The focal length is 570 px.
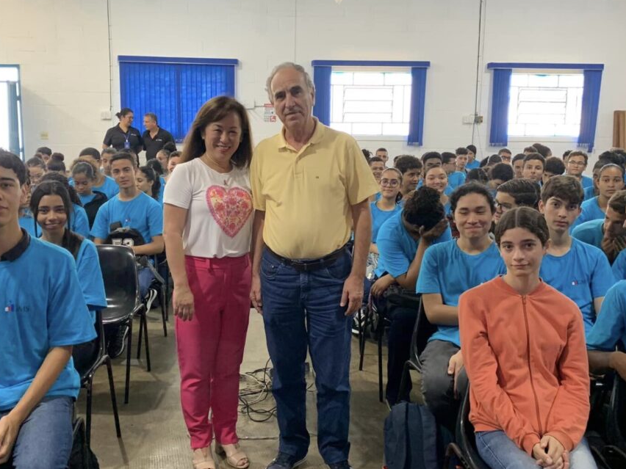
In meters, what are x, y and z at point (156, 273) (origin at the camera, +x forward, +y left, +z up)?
(3.50, 0.98, -0.24)

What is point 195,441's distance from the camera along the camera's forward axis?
227 cm

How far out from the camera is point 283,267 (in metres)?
2.05

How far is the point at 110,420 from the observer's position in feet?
8.84

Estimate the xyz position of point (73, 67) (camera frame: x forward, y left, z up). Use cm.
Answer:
(849, 362, 253)

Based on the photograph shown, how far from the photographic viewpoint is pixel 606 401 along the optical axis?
6.64 feet

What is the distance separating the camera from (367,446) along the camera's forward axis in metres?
2.52

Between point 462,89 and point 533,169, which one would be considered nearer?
point 533,169

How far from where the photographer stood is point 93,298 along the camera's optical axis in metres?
2.24

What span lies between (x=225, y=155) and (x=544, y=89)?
8539mm

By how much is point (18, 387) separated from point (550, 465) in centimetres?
153

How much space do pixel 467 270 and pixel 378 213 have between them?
1.61 meters

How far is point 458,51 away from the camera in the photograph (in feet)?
30.0

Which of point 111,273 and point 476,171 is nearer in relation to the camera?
point 111,273

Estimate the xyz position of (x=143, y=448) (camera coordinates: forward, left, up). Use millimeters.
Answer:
(2462, 743, -938)

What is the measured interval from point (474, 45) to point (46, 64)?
21.7ft

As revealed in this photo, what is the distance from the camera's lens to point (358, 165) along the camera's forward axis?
2022 mm

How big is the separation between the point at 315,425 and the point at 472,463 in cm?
120

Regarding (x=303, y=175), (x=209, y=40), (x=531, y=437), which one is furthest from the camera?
(x=209, y=40)

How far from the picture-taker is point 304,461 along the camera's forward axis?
2359 millimetres

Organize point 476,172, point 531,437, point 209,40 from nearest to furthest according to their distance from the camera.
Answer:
point 531,437 → point 476,172 → point 209,40

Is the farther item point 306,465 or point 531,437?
point 306,465

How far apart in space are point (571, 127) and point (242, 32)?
5523 mm
